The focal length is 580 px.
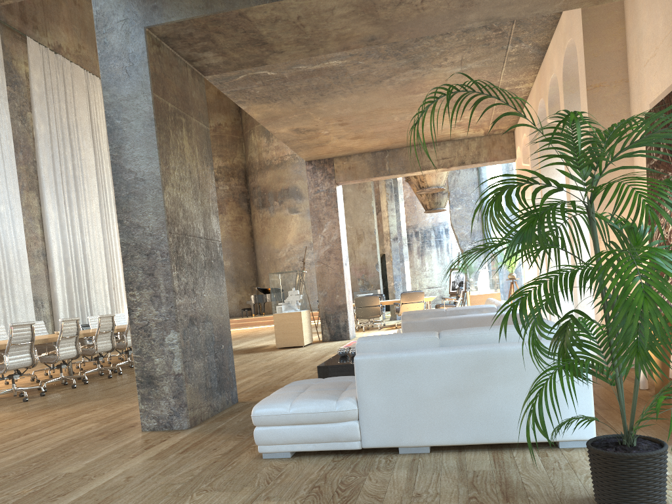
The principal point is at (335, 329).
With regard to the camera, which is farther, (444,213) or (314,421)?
(444,213)

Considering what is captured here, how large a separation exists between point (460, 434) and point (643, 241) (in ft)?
4.95

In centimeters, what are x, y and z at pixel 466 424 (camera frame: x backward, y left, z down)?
(-340, -77, 56)

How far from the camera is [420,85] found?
27.0ft

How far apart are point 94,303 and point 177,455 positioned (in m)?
15.0

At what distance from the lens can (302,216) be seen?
26040 mm

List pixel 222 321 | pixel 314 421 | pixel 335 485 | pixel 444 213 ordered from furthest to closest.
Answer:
pixel 444 213 > pixel 222 321 > pixel 314 421 > pixel 335 485

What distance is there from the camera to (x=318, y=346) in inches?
448

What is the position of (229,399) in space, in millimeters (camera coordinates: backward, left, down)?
(-5673, 1049, 682)

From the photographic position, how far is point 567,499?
2.57 m

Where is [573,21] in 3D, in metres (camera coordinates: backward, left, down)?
(-5.90, -2.43, -3.16)

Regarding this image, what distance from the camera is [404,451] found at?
351 centimetres

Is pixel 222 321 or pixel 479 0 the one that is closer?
pixel 479 0

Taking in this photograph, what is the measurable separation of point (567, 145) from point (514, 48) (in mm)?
5972

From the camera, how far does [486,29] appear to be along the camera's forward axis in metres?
6.59

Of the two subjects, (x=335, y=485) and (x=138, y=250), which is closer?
(x=335, y=485)

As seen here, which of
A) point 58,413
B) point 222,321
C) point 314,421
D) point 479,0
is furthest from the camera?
point 58,413

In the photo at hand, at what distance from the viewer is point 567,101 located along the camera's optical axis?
21.8 feet

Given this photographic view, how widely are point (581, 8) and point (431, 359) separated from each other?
4.29 meters

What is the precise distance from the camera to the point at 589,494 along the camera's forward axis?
2602 mm

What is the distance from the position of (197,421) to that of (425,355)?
2.40m

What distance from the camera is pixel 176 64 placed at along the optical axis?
512cm

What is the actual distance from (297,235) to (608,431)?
2331 cm
